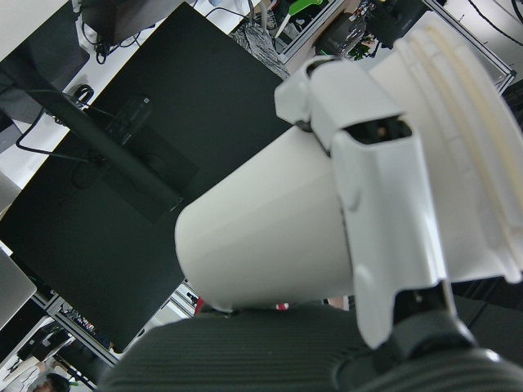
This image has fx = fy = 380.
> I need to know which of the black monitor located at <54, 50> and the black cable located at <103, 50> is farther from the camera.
the black cable
